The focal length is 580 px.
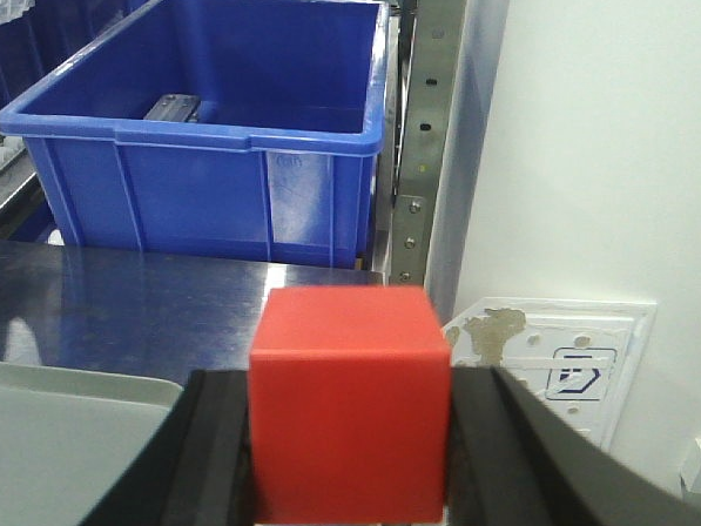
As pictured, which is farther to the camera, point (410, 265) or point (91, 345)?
point (410, 265)

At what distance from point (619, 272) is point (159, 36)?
0.73 m

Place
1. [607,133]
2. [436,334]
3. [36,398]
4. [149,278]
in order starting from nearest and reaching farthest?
[436,334], [36,398], [149,278], [607,133]

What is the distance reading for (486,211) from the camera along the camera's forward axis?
2.576ft

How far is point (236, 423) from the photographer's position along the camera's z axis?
9.9 cm

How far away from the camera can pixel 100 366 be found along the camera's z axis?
1.453ft

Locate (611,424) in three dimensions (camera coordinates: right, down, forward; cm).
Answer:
(41.0, 25.4, 93.5)

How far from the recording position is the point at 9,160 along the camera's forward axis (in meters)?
0.80

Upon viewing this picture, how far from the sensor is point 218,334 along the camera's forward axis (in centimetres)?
48.1

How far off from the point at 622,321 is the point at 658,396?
162 mm

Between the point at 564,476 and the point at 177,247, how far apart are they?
0.57m

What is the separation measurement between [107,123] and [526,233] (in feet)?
1.77

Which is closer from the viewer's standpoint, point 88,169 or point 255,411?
point 255,411

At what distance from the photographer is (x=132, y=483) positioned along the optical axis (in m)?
0.08

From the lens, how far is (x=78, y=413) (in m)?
0.40

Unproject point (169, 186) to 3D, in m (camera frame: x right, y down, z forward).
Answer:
(-0.172, -0.073, 0.554)

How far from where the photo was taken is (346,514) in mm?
107

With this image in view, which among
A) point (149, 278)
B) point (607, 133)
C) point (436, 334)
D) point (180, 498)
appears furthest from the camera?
point (607, 133)

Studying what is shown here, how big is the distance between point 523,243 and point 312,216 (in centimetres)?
36.1

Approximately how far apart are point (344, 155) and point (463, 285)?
0.39m

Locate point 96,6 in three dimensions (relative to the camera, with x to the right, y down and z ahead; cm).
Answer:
(-47.1, -47.8, 108.0)

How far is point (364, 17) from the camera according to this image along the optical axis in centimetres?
85.8
